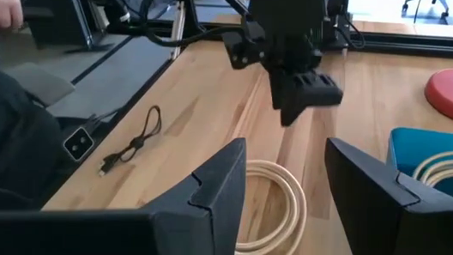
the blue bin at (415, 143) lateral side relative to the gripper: Right.
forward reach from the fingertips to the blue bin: 26.0 centimetres.
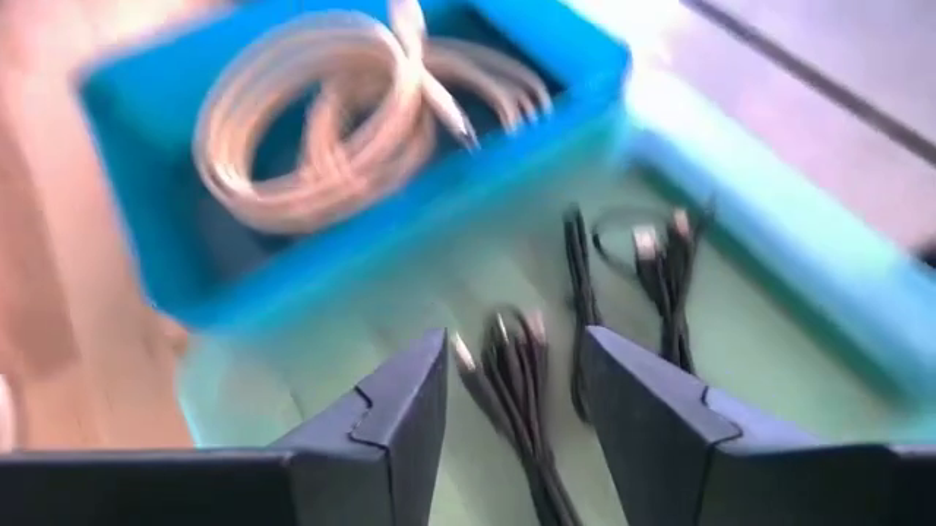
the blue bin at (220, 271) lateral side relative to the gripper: Left.
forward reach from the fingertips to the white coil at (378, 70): 23.9 centimetres.
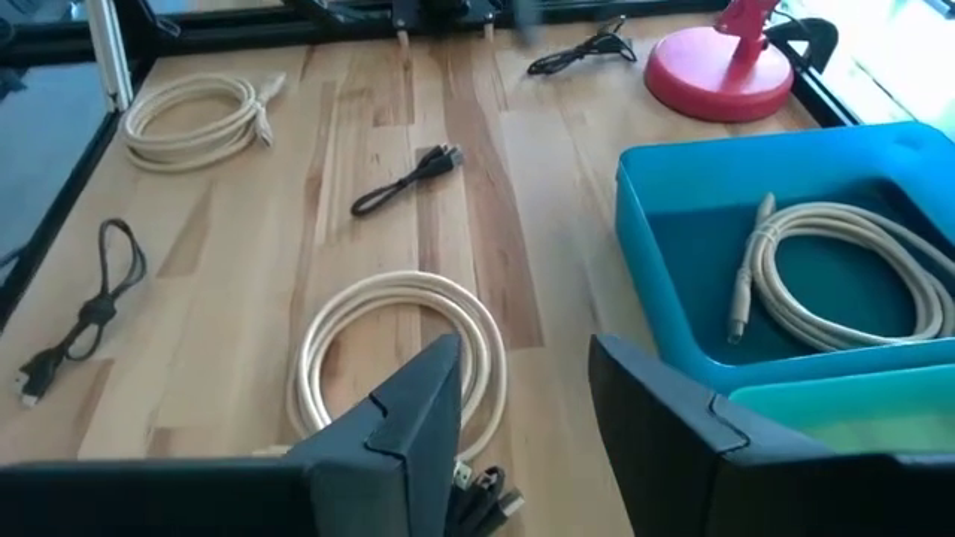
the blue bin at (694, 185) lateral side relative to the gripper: Right.
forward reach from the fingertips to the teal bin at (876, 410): 15.1 centimetres.
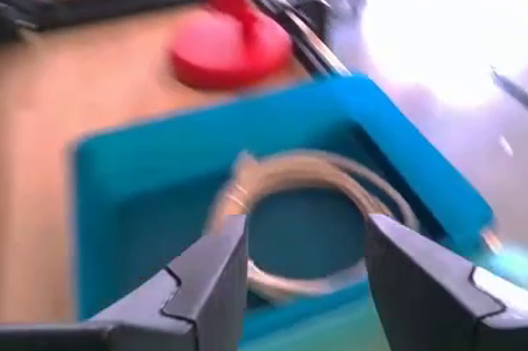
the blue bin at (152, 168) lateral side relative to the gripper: Left.
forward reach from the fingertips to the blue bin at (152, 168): 24.0 centimetres.
